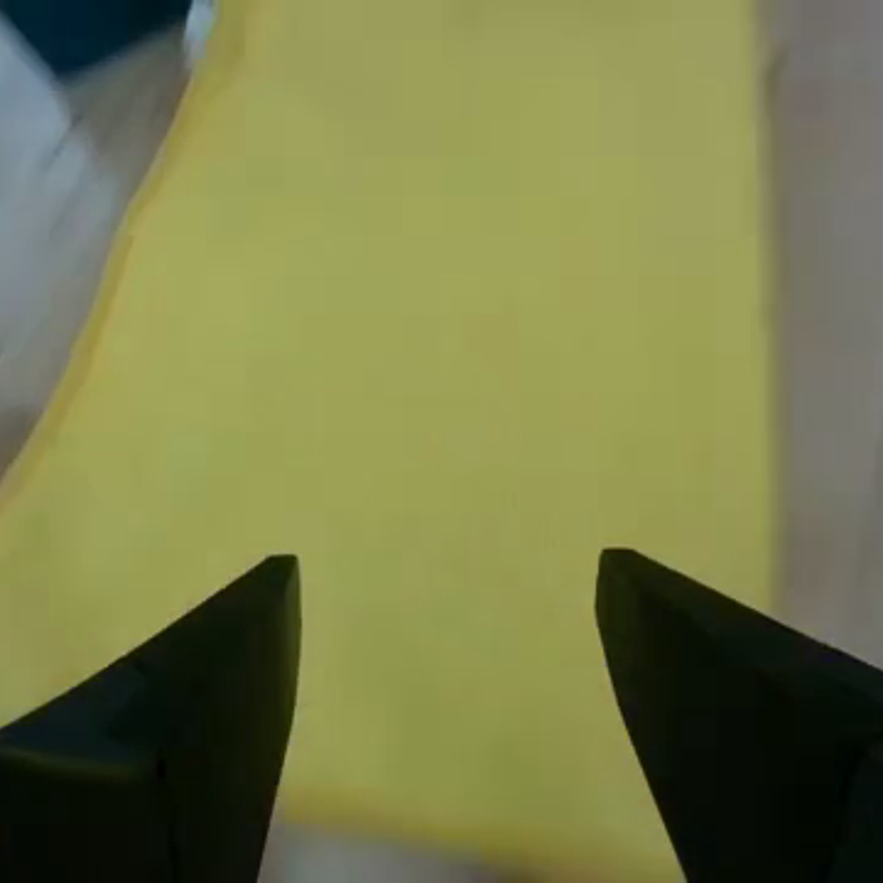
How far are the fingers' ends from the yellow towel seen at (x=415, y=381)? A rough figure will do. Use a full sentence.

The gap from the gripper tips to the yellow towel seen at (x=415, y=381) is around 11cm.

